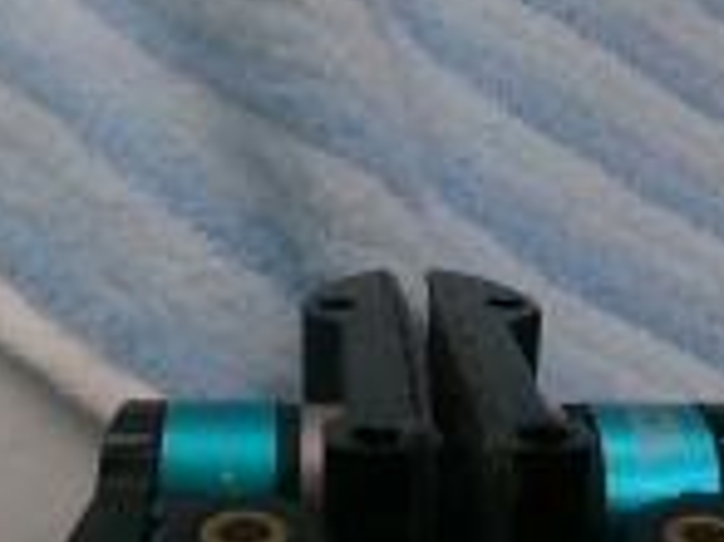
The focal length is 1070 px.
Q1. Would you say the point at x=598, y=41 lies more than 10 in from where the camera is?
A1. Nope

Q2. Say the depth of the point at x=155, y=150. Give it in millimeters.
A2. 131 mm

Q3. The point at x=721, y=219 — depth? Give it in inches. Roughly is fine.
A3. 5 in

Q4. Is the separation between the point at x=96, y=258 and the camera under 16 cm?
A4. Yep

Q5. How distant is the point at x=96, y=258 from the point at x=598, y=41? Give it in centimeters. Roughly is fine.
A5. 8 cm

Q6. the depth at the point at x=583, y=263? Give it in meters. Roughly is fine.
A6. 0.12 m

